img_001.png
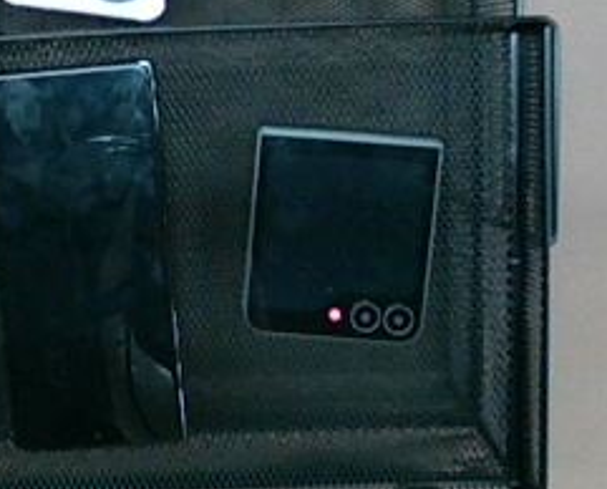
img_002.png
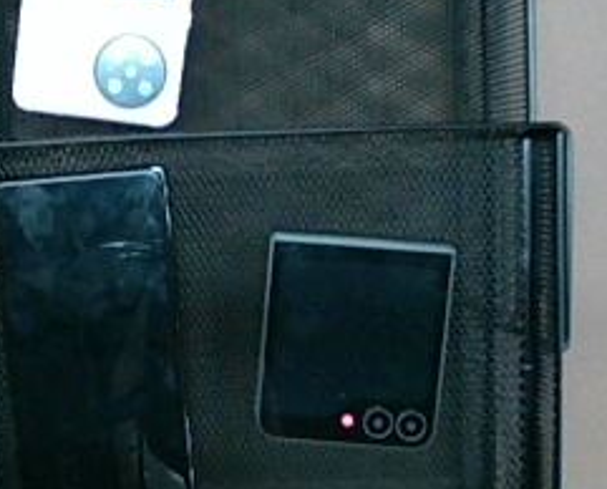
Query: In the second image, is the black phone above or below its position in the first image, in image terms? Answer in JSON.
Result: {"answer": "below"}
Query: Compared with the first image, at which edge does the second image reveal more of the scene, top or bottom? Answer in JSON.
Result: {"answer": "top"}
